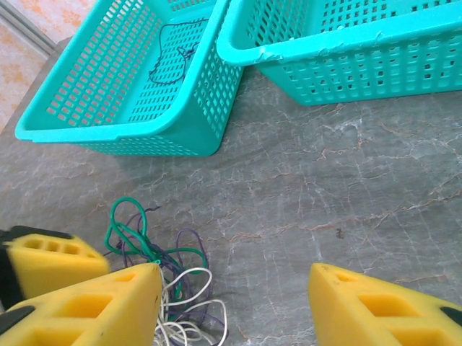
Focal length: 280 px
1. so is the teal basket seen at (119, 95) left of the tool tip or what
Yes
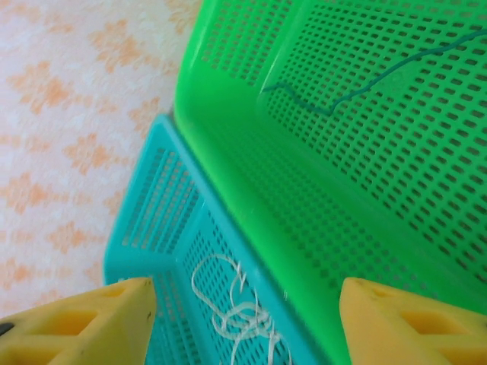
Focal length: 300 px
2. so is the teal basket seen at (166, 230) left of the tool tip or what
Yes
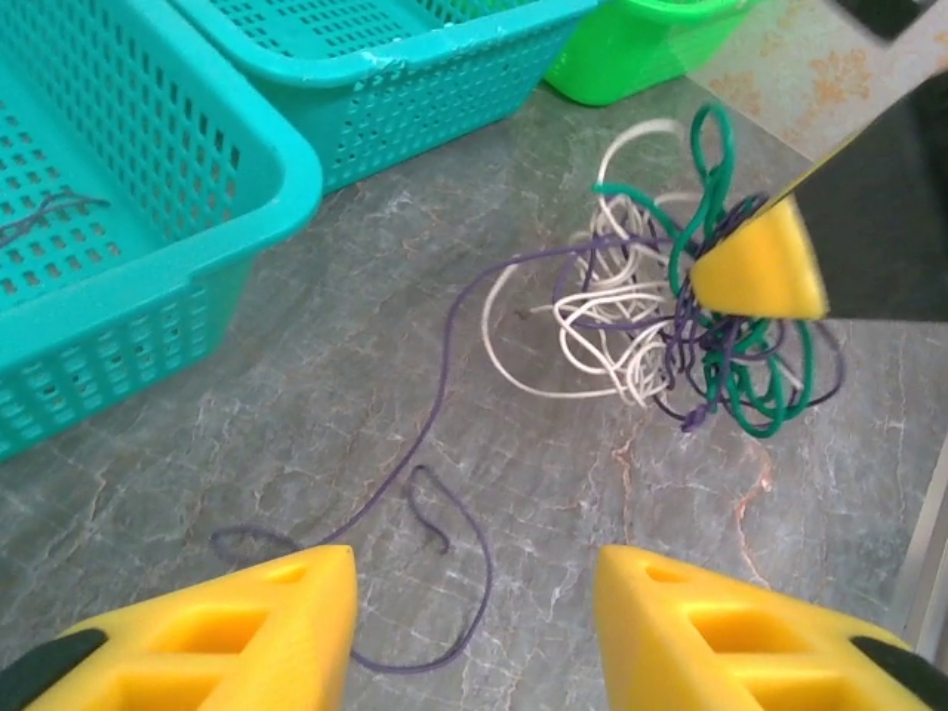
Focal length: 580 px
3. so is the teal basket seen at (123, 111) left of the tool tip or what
Yes
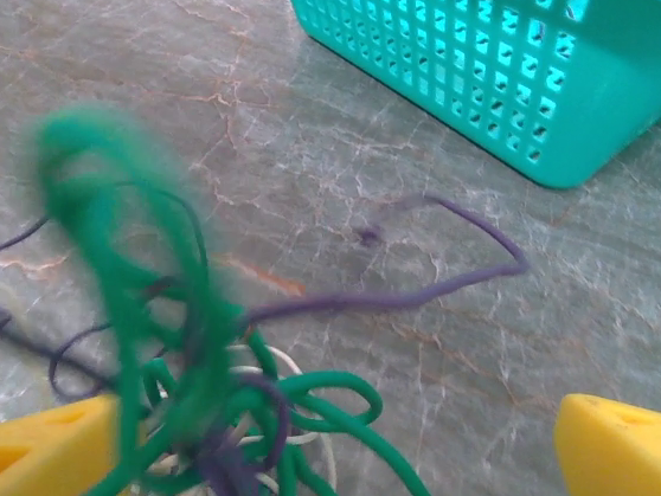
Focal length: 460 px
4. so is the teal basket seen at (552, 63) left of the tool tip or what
No
